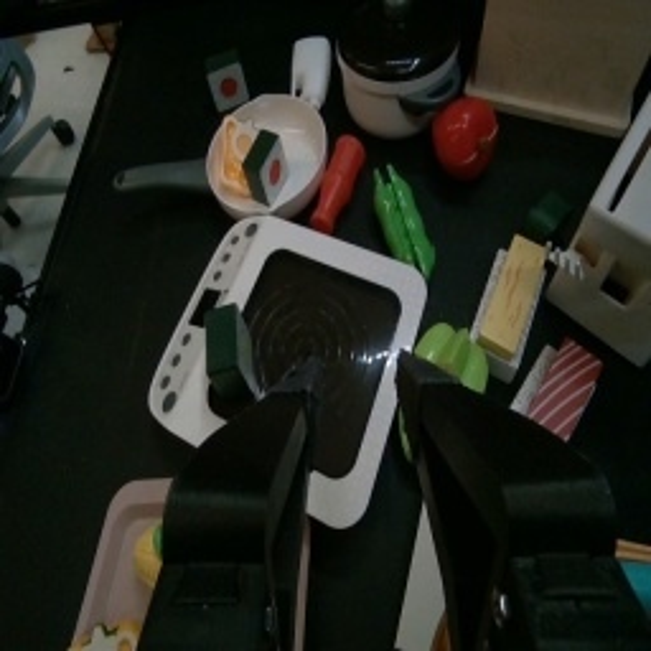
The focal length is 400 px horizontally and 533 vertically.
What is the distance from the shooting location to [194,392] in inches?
11.26

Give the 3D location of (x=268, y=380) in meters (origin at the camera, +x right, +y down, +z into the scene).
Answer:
(-0.042, 0.030, 0.285)

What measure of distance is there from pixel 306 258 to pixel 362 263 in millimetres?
44

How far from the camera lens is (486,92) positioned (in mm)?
376

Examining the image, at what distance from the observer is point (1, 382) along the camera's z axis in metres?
0.339

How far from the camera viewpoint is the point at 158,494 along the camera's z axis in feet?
0.916

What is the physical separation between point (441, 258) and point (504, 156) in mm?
106

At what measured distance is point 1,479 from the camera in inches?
12.16

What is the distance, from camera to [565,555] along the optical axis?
0.060m

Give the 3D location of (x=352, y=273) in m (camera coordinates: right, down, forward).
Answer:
(0.019, -0.029, 0.305)

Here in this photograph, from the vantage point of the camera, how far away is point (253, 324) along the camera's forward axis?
0.985 ft

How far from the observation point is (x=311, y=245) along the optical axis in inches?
12.49

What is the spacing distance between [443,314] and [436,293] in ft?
0.048

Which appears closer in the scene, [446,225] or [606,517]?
[606,517]

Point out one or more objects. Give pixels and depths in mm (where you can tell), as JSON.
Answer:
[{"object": "red tomato", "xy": [461, 133], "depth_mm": 325}, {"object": "salmon sushi", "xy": [560, 390]}, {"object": "green pod", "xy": [400, 219], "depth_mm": 326}, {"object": "white stove", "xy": [306, 344]}, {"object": "small pan", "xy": [303, 148]}]

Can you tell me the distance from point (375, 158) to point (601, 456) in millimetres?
255
